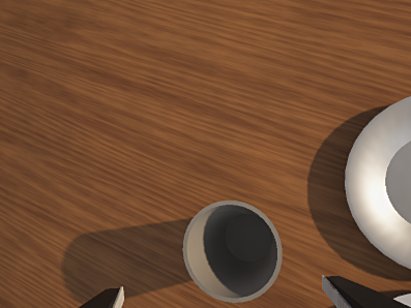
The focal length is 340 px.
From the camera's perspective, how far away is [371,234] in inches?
10.52

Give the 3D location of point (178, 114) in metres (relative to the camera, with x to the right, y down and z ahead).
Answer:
(-0.027, -0.039, 0.341)

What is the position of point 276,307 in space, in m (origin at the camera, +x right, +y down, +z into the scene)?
(0.061, 0.135, 0.295)

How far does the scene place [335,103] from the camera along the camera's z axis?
0.301 meters

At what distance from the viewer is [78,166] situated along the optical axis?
368 mm

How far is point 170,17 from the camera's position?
356mm

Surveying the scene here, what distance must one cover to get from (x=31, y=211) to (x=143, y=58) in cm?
21.2

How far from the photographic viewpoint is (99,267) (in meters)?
0.348

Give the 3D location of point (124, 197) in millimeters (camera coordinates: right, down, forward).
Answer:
(-84, 46, 348)

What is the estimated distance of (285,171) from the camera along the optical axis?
0.306 metres

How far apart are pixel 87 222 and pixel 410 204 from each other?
0.301 m

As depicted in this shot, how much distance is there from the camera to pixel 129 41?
1.203 ft

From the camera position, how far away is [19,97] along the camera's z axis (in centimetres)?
40.2

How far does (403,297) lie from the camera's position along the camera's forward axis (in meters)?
0.255
